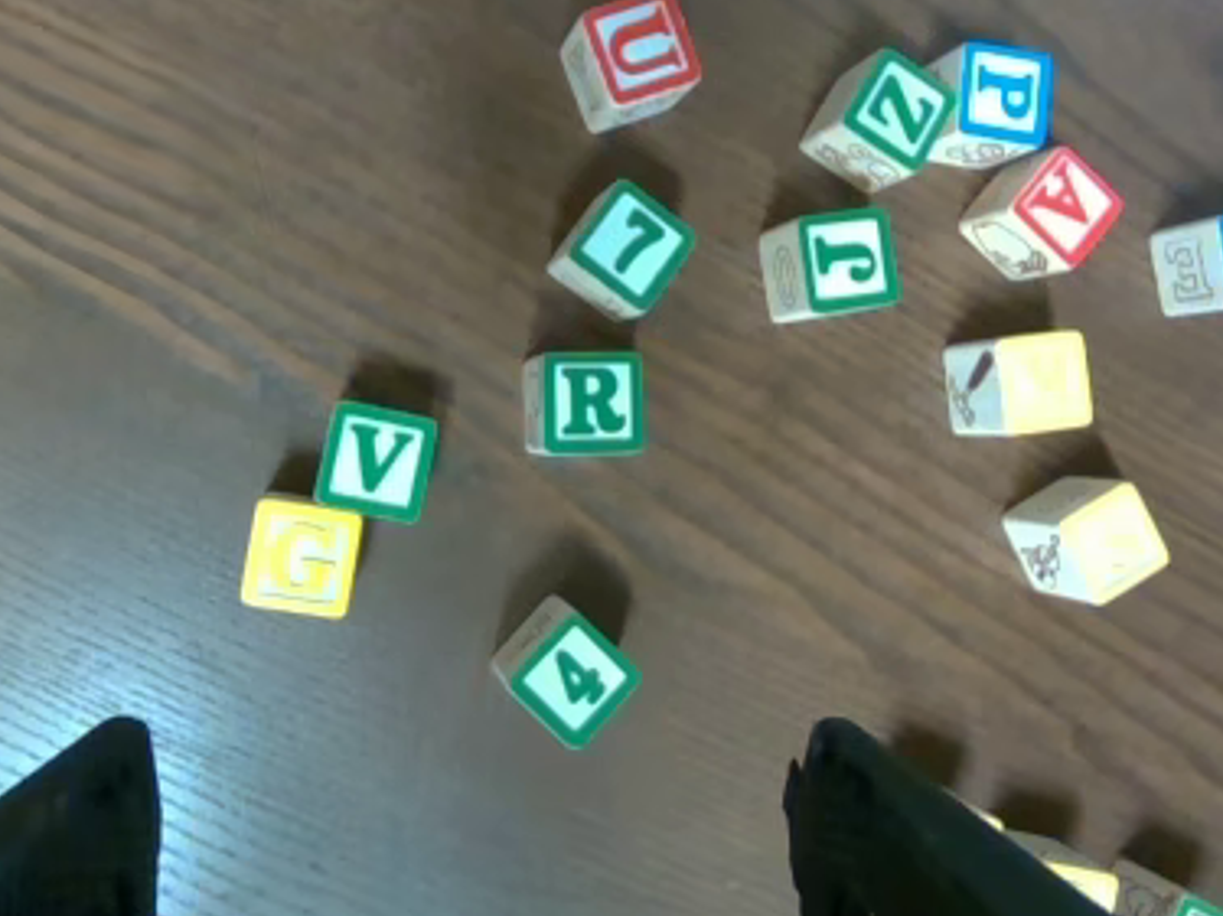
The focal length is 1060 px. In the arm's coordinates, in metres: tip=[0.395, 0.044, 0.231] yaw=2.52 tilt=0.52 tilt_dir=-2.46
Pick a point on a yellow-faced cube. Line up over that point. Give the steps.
Yellow-faced cube: pixel (298, 568)
Going straight down, the gripper lands at: (350, 555)
Gap right in the image: about -0.014 m
Gap up in the image: about -0.004 m
Image right, in the arm's axes = (cos(yaw), sin(yaw)) = (cos(2.52), sin(2.52)) = (-0.813, 0.582)
Image up, in the arm's axes = (-sin(yaw), cos(yaw)) = (-0.582, -0.813)
Move = gap right * image right + gap up * image up = -0.014 * (-0.813, 0.582) + (-0.004) * (-0.582, -0.813) = (0.014, -0.005) m
Goal = tip + move = (0.395, 0.044) + (0.014, -0.005) = (0.409, 0.039) m
Length of the move = sqrt(0.014^2 + (-0.005)^2) = 0.015 m
Lined up before the move (within 0.02 m)? 0.015 < 0.02, so yes
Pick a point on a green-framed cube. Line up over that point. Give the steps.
Green-framed cube: pixel (383, 441)
Going straight down, the gripper lands at: (350, 555)
Gap right in the image: about 0.008 m
Gap up in the image: about 0.032 m
Image right, in the arm's axes = (cos(yaw), sin(yaw)) = (cos(2.52), sin(2.52)) = (-0.813, 0.582)
Image up, in the arm's axes = (-sin(yaw), cos(yaw)) = (-0.582, -0.813)
Move = gap right * image right + gap up * image up = 0.008 * (-0.813, 0.582) + 0.032 * (-0.582, -0.813) = (-0.025, -0.021) m
Goal = tip + move = (0.395, 0.044) + (-0.025, -0.021) = (0.370, 0.023) m
Length of the move = sqrt((-0.025)^2 + (-0.021)^2) = 0.033 m
Lined up before the move (within 0.02 m)? 0.033 >= 0.02, so no
